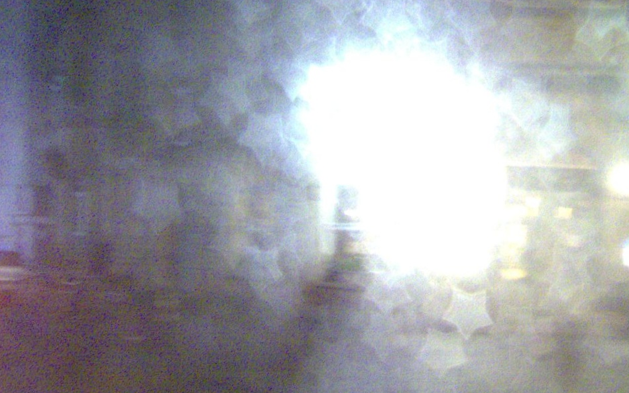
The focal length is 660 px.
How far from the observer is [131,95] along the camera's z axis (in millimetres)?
21433

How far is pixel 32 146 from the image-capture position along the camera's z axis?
95.4 feet

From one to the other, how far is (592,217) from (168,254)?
39.8 ft

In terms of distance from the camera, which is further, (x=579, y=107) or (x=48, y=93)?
(x=48, y=93)

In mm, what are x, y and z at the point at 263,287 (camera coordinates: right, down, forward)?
(-1145, 2037, 15200)

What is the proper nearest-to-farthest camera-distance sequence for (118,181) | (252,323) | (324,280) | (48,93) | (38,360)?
(38,360) → (252,323) → (324,280) → (118,181) → (48,93)

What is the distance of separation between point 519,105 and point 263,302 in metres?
7.15

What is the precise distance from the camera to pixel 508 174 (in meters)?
11.9

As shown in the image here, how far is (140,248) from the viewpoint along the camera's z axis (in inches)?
801

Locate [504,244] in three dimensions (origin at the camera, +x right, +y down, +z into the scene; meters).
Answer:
(3.48, 0.85, 11.73)

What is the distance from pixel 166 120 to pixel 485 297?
1142 cm

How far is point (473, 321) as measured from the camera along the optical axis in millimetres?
11319

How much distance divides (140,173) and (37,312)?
22.7 ft

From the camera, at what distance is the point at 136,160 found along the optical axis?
824 inches

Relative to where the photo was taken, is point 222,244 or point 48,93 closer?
point 222,244

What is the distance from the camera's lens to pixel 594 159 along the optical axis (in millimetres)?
11463

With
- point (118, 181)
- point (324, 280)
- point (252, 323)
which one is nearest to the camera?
point (252, 323)

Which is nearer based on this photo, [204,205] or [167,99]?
[204,205]

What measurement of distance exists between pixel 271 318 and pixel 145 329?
2.27 metres

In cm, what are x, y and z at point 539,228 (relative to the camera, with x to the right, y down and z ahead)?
(415, 57, 1173)

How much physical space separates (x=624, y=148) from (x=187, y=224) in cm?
1222

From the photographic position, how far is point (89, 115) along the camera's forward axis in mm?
23591

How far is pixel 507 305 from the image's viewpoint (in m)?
11.7
